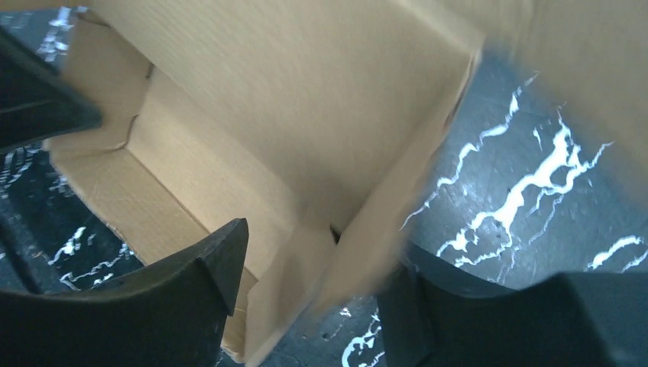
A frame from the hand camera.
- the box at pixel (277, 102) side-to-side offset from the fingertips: 1.2 cm left
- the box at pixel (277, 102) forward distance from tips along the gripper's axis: 4.1 cm
